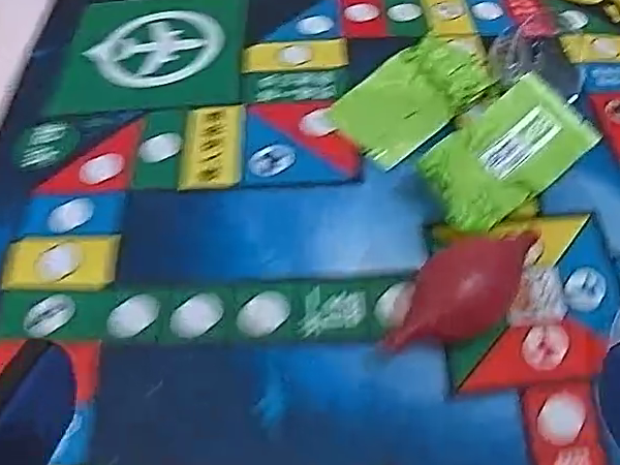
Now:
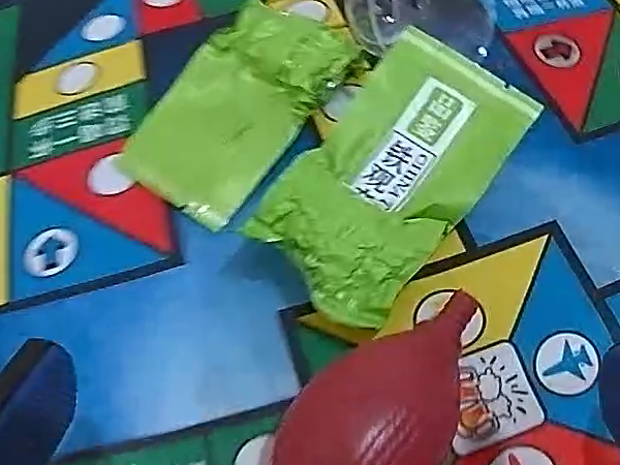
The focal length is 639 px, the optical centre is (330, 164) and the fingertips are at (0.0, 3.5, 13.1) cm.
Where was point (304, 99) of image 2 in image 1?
[455, 103]
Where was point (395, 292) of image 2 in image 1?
[492, 223]
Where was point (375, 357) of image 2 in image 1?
[475, 254]
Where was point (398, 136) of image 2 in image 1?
[510, 137]
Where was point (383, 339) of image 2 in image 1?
[481, 244]
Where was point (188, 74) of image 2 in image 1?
[381, 71]
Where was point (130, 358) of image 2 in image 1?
[322, 230]
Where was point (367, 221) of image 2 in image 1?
[483, 180]
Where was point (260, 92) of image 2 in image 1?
[427, 92]
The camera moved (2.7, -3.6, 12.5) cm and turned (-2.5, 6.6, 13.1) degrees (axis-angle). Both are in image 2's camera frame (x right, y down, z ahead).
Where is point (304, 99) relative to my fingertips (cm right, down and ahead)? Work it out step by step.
Match in image 1: (455, 103)
Lens distortion: small
Without the rotation = (455, 103) rotated by (2.5, -6.6, -13.1) degrees = (361, 58)
Parallax in x = 361 - 304 = 57 px
Pixels from centre = 361 - 330 = 31 px
Depth = (focal length · move right - pixels from centre · move ahead) / parallax = (639 · 2.7 - 31 · 12.5) / 57 = (1725.3 - 387.5) / 57 = 1337.8 / 57 = 23.5 cm
Right of the camera = (x - centre x) · depth / focal length = (304 - 330) · 23.5 / 639 = -1.0 cm
Down from the camera = (y - centre y) · depth / focal length = (99 - 164) · 23.5 / 639 = -2.4 cm
Offset = (right, down, depth) - fingertips = (-1.0, -2.4, 23.5) - (0.0, 3.5, 13.1) = (-1.0, -5.9, 10.4) cm
Between the fingers? no
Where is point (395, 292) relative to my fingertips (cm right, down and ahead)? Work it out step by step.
Match in image 1: (492, 223)
Lens distortion: small
Without the rotation = (492, 223) rotated by (2.5, -6.6, -13.1) degrees = (422, 165)
Parallax in y = 165 - 292 = -127 px
Pixels from centre = 165 - 164 = 1 px
Depth = (focal length · move down - pixels from centre · move ahead) / parallax = (639 · (-3.6) - 1 · 12.5) / (-127) = (-2300.4 - 12.5) / (-127) = -2312.9 / (-127) = 18.2 cm
Right of the camera = (x - centre x) · depth / focal length = (395 - 330) · 18.2 / 639 = 1.9 cm
Down from the camera = (y - centre y) · depth / focal length = (292 - 164) · 18.2 / 639 = 3.6 cm
Offset = (right, down, depth) - fingertips = (1.9, 3.6, 18.2) - (0.0, 3.5, 13.1) = (1.9, 0.1, 5.1) cm
Between the fingers? no
